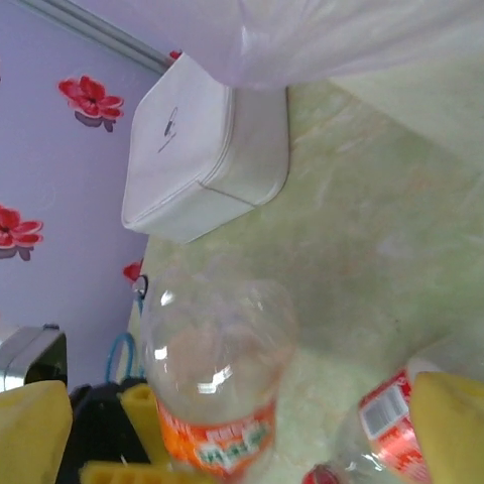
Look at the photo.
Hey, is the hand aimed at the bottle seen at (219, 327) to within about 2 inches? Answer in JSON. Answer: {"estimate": true}
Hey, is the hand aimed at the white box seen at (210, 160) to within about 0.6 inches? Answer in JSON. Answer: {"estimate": false}
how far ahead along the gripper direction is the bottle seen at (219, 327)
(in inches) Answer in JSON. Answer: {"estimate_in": 2.5}
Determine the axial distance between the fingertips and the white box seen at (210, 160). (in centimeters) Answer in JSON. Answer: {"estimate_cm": 33.5}
